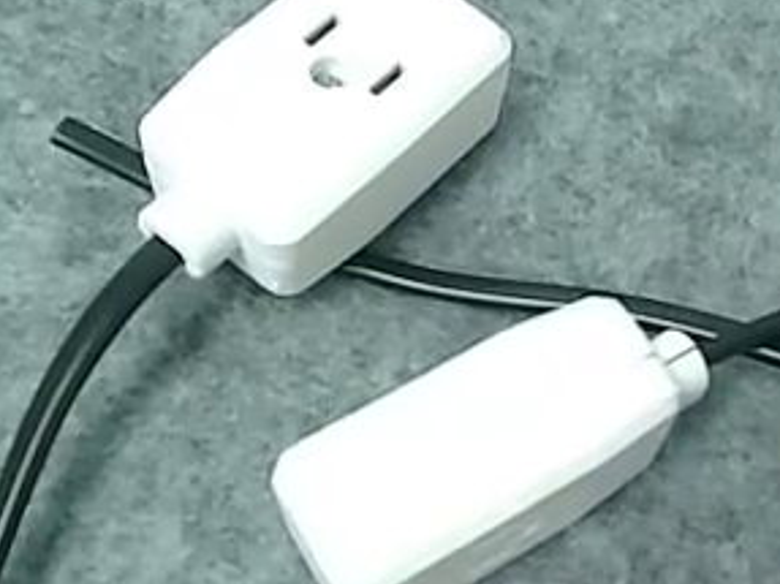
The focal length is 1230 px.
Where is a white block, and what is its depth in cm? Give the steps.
Location: (487, 460)
Edges: (307, 561), (663, 362)
Size in pixels = √((663 − 307)² + (561 − 362)²) = 408 px
Actual size ≈ 4.2 cm
Depth = focal length × actual size ÷ size in pixels = 1230 × 4.2 ÷ 408 = 12.7 cm
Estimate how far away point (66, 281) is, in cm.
14.4
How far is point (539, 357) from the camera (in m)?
0.132
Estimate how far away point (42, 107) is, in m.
0.149
